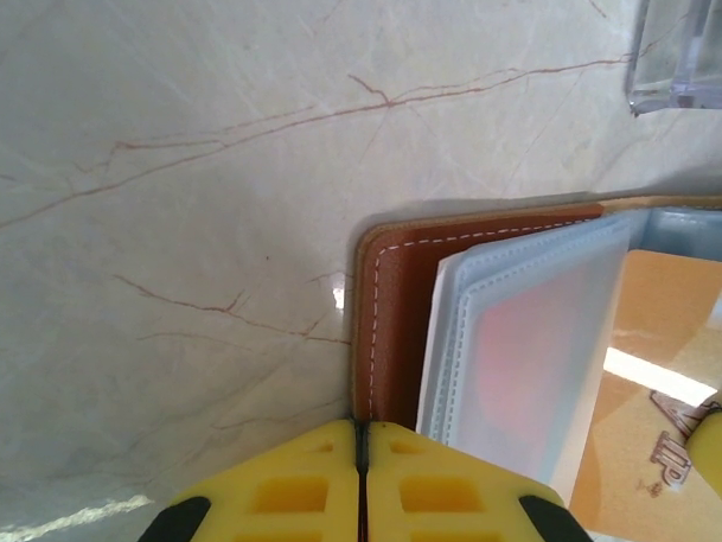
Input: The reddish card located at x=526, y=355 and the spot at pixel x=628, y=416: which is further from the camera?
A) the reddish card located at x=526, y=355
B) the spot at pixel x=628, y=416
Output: B
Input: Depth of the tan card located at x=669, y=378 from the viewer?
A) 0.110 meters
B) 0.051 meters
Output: A
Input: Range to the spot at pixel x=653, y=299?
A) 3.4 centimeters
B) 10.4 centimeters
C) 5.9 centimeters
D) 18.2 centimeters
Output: B
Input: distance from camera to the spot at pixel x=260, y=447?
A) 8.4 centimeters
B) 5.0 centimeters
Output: A
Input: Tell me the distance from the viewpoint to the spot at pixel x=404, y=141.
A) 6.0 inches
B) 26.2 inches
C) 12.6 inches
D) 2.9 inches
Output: D
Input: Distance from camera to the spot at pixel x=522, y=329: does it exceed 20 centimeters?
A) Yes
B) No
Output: B
